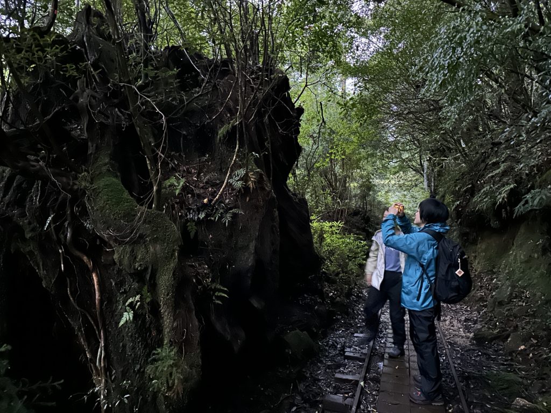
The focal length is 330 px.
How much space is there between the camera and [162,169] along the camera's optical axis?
21.0ft

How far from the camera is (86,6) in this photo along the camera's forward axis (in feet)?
18.6

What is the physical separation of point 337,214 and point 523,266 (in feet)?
33.0

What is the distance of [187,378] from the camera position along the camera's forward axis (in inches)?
165

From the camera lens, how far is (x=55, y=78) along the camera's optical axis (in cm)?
557

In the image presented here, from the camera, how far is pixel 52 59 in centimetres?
485

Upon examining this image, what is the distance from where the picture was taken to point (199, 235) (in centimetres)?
602

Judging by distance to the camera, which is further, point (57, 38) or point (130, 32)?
point (130, 32)

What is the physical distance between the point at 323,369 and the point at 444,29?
594 cm

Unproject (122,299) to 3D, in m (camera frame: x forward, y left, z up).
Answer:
(4.77, 2.22, -1.36)

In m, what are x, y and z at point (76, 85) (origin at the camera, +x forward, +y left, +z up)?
(5.83, 3.55, 2.16)

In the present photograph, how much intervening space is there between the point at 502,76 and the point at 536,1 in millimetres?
4057

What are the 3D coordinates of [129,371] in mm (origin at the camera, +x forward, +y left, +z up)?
(4488, 2002, -2267)

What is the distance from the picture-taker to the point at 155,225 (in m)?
4.66

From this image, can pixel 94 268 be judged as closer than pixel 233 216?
Yes

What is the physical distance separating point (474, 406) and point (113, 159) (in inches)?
257

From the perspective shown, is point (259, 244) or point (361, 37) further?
point (361, 37)

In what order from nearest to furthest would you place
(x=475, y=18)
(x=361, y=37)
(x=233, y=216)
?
(x=475, y=18) → (x=233, y=216) → (x=361, y=37)

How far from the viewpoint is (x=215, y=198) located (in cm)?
635

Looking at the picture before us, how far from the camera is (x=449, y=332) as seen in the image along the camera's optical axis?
24.4ft

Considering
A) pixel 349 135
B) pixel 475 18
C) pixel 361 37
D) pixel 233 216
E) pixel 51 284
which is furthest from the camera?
pixel 349 135

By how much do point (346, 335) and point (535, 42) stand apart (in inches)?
250

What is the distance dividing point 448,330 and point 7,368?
827 centimetres
